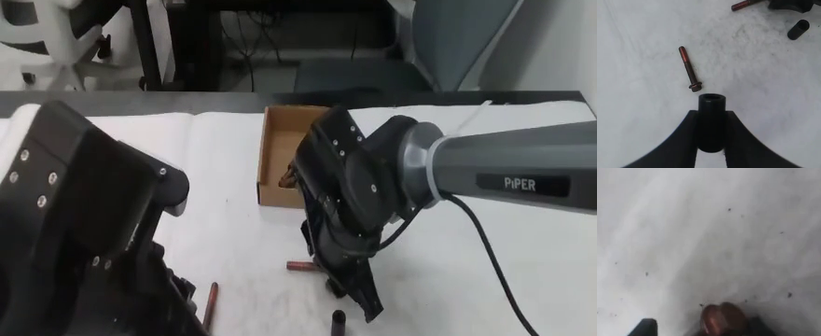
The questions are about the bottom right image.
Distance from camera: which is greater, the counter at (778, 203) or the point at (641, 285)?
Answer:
The point at (641, 285)
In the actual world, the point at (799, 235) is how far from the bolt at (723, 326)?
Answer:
Approximately 4.5 cm
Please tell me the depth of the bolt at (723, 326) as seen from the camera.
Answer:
Approximately 11.2 cm
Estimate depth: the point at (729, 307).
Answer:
Approximately 12.0 cm
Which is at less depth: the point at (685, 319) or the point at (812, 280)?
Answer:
The point at (812, 280)
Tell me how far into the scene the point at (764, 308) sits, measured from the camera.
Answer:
Approximately 11.8 cm
